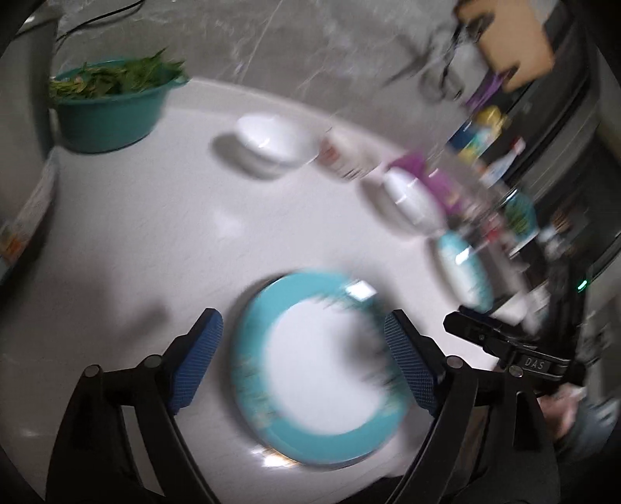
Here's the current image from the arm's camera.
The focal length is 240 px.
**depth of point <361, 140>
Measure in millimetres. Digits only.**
497

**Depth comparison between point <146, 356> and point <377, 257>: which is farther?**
point <377, 257>

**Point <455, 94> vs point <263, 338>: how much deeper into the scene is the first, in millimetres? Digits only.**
207

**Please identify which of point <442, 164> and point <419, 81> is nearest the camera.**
point <419, 81>

